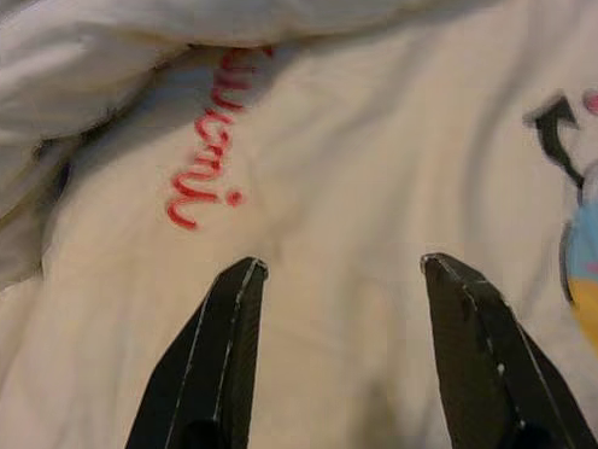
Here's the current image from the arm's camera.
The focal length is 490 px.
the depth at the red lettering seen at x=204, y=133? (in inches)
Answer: 10.0 in.
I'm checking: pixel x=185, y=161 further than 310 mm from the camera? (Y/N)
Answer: N.
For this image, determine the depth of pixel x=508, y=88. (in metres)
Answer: 0.240 m.
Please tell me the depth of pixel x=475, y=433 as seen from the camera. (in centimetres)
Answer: 8.1 cm.
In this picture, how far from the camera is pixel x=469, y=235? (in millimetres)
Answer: 206 mm.
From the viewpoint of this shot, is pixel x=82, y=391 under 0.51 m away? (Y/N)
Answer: Y.
